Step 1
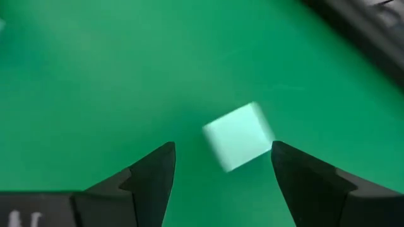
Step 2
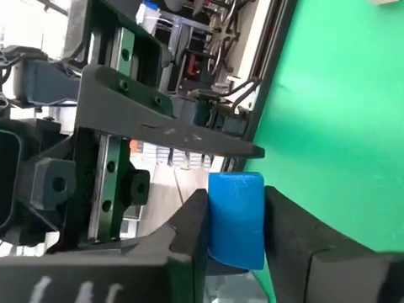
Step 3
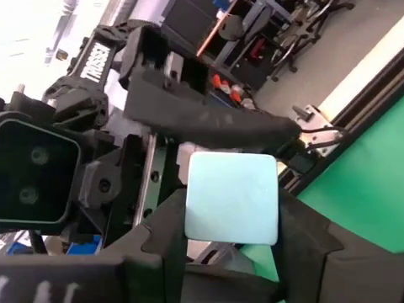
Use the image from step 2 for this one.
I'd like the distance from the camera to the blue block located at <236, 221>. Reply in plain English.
9.1 cm, roughly.
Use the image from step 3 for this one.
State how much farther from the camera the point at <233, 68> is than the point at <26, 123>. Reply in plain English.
The point at <233, 68> is farther by 345.7 cm.
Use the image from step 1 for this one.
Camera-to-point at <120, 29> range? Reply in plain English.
Depth: 14.4 cm.
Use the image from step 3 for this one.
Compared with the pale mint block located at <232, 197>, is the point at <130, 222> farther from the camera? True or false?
true
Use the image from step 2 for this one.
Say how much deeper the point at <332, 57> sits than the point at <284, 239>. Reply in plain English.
by 26.7 cm
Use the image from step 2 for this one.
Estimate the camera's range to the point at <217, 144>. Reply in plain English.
About 11.0 cm.
